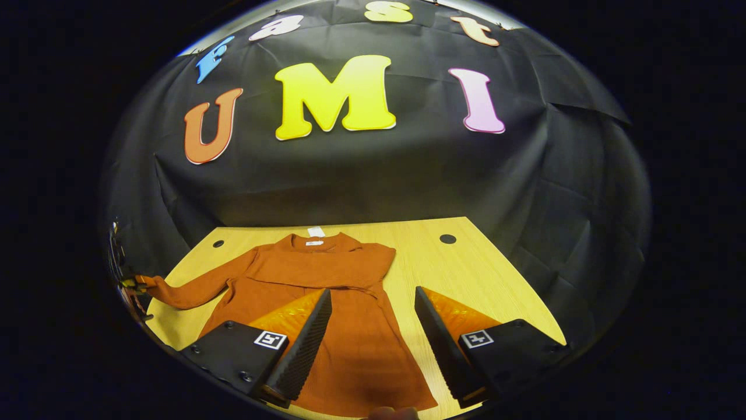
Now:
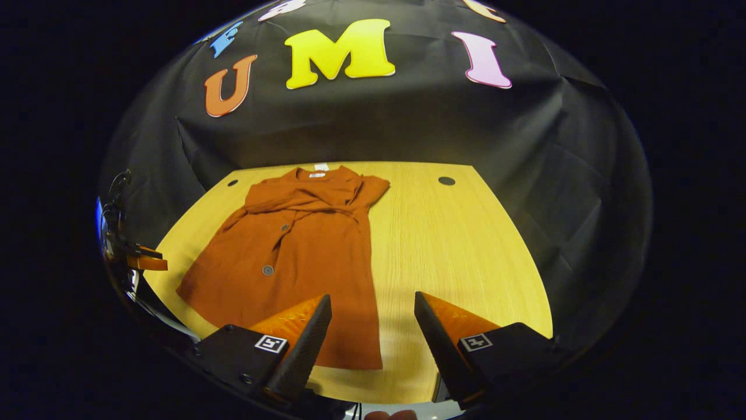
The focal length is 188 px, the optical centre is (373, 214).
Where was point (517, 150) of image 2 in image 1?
[504, 195]
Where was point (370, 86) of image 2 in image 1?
[369, 142]
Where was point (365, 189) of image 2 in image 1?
[373, 260]
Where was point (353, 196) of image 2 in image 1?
[362, 269]
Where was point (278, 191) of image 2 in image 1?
[277, 262]
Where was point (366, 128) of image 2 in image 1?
[364, 191]
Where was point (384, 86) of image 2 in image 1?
[383, 141]
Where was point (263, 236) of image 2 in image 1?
hidden
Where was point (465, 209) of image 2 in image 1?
[467, 266]
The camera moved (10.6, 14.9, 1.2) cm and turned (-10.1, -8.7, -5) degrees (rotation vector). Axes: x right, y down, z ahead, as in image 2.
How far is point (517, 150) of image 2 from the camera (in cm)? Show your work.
In image 1: (504, 195)
Lens distortion: too large to triangulate
Estimated depth ≈ 57.5 cm
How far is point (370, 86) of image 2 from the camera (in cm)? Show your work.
In image 1: (369, 142)
Lens distortion: too large to triangulate
Estimated depth ≈ 48.9 cm
